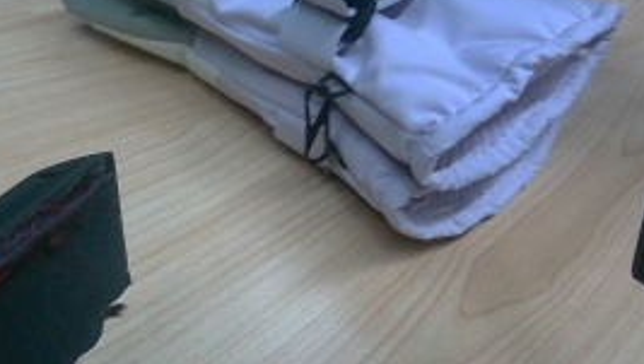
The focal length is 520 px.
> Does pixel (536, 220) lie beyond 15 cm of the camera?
Yes
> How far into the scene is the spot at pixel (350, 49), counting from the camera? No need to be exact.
Around 16 cm
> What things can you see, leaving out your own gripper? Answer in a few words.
Pale lavender padded fabric items, black cords, tabletop
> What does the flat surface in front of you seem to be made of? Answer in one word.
Wood
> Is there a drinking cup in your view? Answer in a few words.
No, there isn't one.
